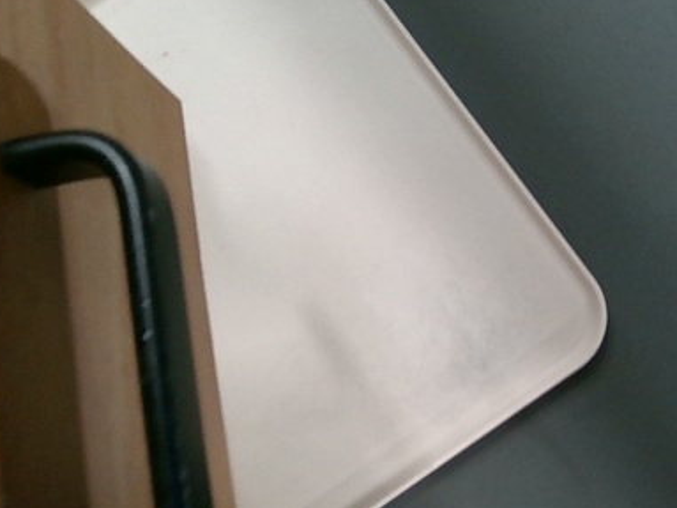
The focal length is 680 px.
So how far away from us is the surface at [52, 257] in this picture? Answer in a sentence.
The distance from the camera to the surface at [52, 257] is 17 cm.
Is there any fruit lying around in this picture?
No, no fruit is visible.
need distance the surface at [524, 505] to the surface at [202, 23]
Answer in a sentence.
The Euclidean distance from the surface at [524, 505] to the surface at [202, 23] measures 36 cm.
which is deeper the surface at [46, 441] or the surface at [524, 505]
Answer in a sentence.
Given the surface at [46, 441] and the surface at [524, 505], the farther one from the lens is the surface at [524, 505].
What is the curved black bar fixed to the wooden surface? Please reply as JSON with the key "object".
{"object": "handle"}
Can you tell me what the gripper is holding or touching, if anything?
Nothing visible; no gripper fingers in view
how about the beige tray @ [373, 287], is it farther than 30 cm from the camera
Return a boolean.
True
